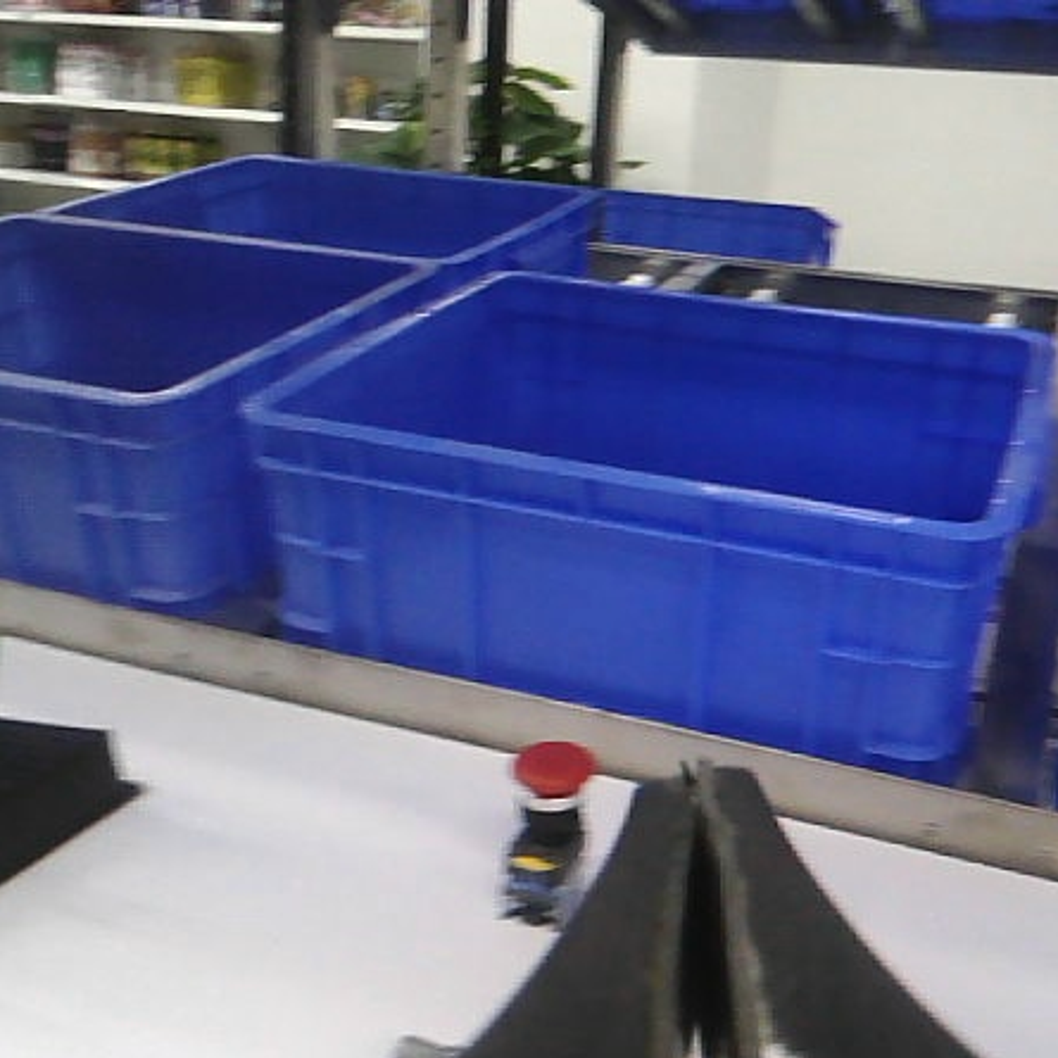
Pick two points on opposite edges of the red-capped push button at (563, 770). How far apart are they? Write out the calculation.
Physical size ≈ 3.5 cm
Endpoints: (514, 770), (593, 770)
Apparent size = 593 − 514 = 79 px
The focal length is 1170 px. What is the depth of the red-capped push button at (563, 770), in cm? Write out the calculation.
Depth = focal length × physical size ÷ apparent size = 1170 × 3.5 ÷ 79 = 51.8 cm
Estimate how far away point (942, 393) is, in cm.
83.1
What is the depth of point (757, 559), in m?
0.586
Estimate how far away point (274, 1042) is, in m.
0.462
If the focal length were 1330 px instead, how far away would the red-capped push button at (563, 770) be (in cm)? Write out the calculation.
Depth = focal length × physical size ÷ apparent size = 1330 × 3.5 ÷ 79 = 58.9 cm
